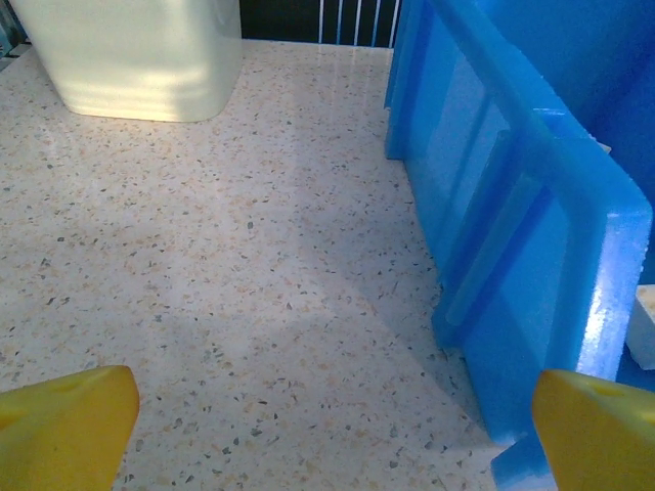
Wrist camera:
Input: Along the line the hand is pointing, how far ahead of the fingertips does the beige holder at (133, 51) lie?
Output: 0.215 meters
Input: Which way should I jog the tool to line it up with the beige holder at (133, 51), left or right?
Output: left
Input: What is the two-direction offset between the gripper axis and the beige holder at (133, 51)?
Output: left by 0.131 meters, then up by 0.068 meters
